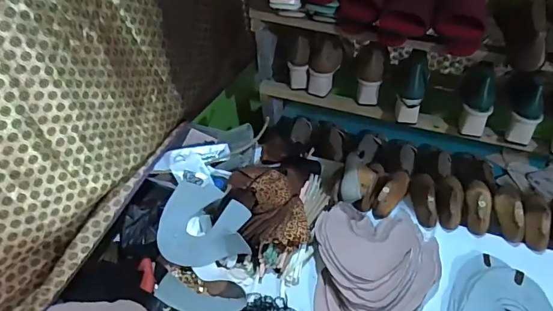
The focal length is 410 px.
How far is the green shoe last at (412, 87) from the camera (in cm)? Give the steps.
Edges: (418, 50), (407, 123)
Real size ≈ 15.7 cm
Size in the image = √((418 − 407)² + (123 − 50)²) = 74 px
Distance = focal length × real size ÷ size in the image = 410 × 15.7 ÷ 74 = 87.0 cm
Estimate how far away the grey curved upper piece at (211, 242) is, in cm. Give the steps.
Edges: (160, 216), (250, 216)
Real size ≈ 18.3 cm
Size in the image = 250 − 160 = 90 px
Distance = focal length × real size ÷ size in the image = 410 × 18.3 ÷ 90 = 83.4 cm
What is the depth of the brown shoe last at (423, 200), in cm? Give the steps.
Edges: (420, 173), (425, 227)
Real size ≈ 11.5 cm
Size in the image = √((425 − 420)² + (227 − 173)²) = 54 px
Distance = focal length × real size ÷ size in the image = 410 × 11.5 ÷ 54 = 87.3 cm
